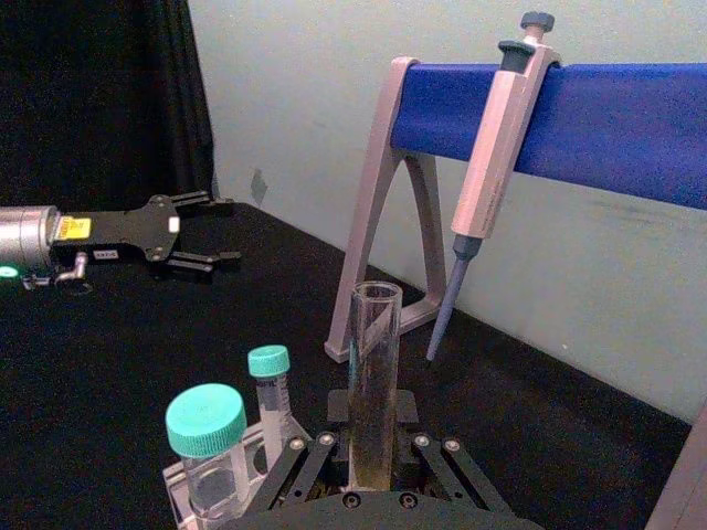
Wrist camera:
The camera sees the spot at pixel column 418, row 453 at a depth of 0.133m.
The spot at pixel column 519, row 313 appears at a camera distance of 0.458m.
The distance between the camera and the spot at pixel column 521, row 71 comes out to 0.251m.
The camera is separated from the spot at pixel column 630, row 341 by 0.377m.
